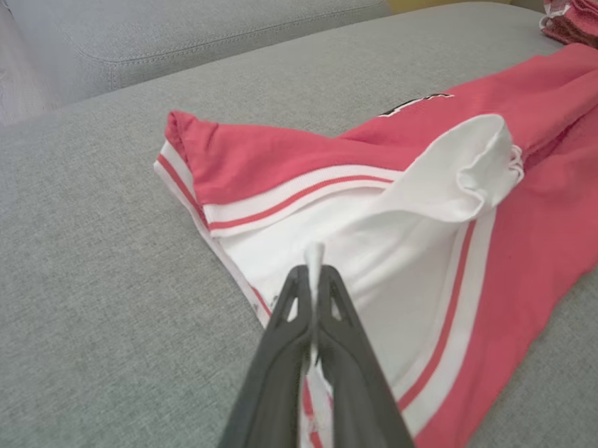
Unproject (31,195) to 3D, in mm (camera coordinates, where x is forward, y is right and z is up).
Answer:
(202, -154, 17)

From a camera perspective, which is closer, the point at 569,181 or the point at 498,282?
the point at 498,282

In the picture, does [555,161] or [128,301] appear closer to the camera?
[128,301]

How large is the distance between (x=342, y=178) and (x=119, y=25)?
1.522 feet

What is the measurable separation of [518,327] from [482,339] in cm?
2.1

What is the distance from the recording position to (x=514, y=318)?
14.6 centimetres

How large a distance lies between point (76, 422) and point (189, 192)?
0.344 feet

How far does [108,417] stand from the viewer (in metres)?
0.12

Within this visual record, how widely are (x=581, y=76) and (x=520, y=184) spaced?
17.3 centimetres

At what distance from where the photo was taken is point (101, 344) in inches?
5.58

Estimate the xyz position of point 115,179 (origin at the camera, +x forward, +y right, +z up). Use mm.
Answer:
(209, -108, 26)

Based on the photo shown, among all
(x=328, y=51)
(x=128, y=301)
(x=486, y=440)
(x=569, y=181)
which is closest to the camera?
(x=486, y=440)

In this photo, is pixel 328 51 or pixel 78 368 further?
pixel 328 51

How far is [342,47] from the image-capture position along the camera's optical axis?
1.166ft

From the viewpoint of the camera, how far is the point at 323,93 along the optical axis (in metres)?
0.28

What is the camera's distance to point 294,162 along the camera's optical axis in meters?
0.17

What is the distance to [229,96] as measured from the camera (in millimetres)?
279

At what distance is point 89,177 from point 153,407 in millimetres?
147

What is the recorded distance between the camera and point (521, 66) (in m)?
0.29

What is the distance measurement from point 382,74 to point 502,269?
20.8cm

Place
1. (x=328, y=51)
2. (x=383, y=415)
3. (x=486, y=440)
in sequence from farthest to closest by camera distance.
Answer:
(x=328, y=51) > (x=486, y=440) > (x=383, y=415)

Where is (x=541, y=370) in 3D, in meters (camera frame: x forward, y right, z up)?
(0.143, 0.108, -0.065)

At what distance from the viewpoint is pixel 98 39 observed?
46.1cm
